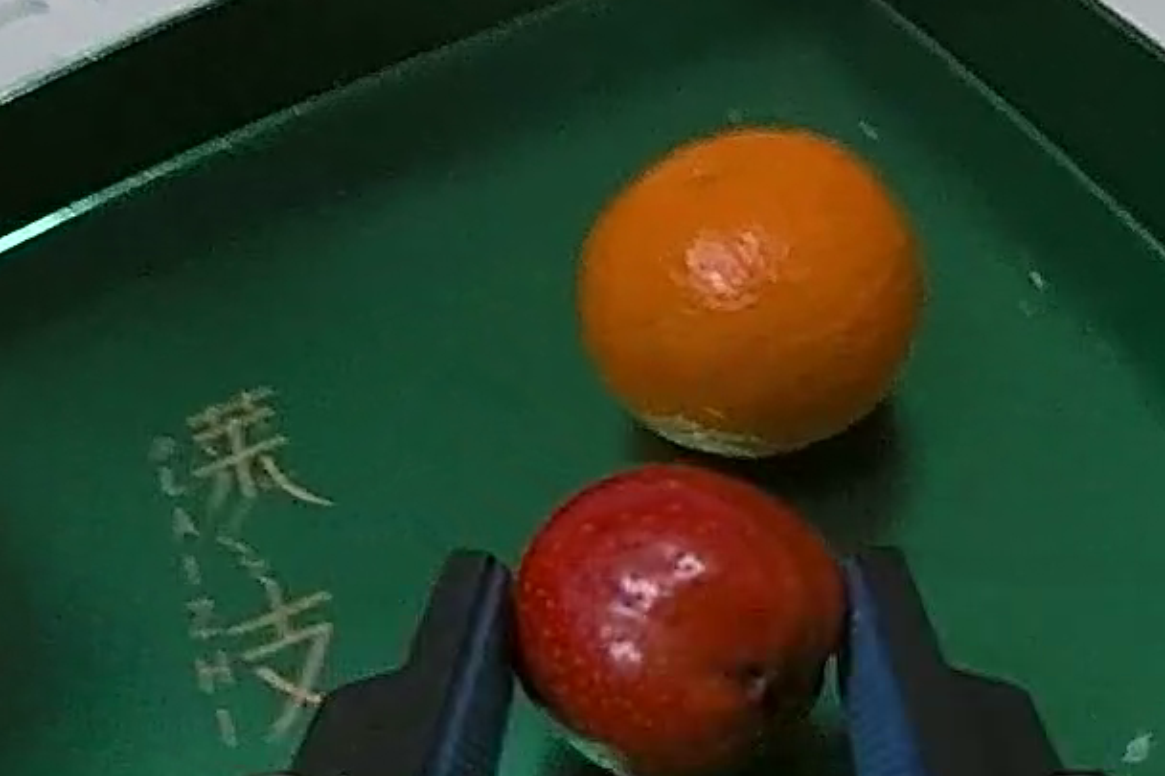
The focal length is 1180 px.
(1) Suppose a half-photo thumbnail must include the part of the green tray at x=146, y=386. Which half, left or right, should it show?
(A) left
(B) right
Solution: A
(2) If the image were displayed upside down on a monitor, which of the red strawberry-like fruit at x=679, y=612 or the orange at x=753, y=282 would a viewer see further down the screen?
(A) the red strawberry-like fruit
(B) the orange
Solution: B
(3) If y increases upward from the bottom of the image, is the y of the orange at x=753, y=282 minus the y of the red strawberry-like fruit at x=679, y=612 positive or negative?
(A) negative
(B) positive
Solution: B
